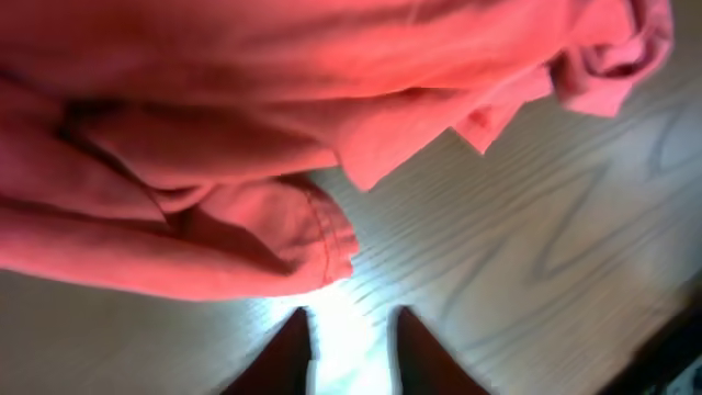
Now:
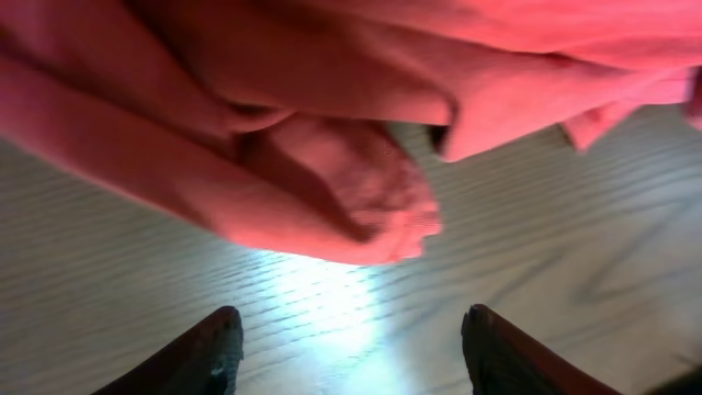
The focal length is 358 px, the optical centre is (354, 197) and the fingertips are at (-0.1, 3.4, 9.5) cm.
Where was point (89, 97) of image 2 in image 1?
[43, 215]
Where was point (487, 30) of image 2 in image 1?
[347, 87]
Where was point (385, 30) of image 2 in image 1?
[266, 108]
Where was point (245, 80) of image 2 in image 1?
[168, 171]
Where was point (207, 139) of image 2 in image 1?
[147, 224]
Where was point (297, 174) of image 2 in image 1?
[227, 233]
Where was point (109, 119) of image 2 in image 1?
[62, 227]
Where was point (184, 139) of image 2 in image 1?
[128, 228]
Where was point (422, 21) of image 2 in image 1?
[292, 94]
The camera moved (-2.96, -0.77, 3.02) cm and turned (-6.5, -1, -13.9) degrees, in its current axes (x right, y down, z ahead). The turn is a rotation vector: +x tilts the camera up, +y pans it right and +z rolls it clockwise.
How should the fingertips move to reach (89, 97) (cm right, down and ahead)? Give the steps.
Same point in image 1: (43, 215)
Lens distortion: small, but the parallax is too slight for a reliable depth
Depth by eye ≈ 9.4 cm
Right of the camera = (x − centre x) × depth / focal length = (89 − 354) × 9.4 / 358 = -7.0 cm
Down from the camera = (y − centre y) × depth / focal length = (97 − 197) × 9.4 / 358 = -2.6 cm
Offset = (right, down, depth) − fingertips = (-7.0, -2.6, 9.4) − (-0.1, 3.4, 9.5) = (-6.9, -6.0, -0.1) cm
Between the fingers? no
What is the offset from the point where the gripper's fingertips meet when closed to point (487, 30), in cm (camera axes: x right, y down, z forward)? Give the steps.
Same point in image 1: (347, 87)
Lens distortion: small
With the camera's turn undone = (347, 87) rotated by (6.5, 1, 13.9) degrees = (386, 43)
Parallax in x = 386 − 487 = -101 px
Pixels from centre = 386 − 354 = 32 px
Depth = (focal length × move right − pixels from centre × move ahead) / parallax = (358 × (-2.96) − 32 × 3.02) / (-101) = (-1059.68 − 96.64) / (-101) = -1156.32 / (-101) = 11.4 cm
Right of the camera = (x − centre x) × depth / focal length = (487 − 354) × 11.4 / 358 = 4.2 cm
Down from the camera = (y − centre y) × depth / focal length = (30 − 197) × 11.4 / 358 = -5.3 cm
Offset = (right, down, depth) − fingertips = (4.2, -5.3, 11.4) − (-0.1, 3.4, 9.5) = (4.3, -8.7, 1.9) cm
Between the fingers? no
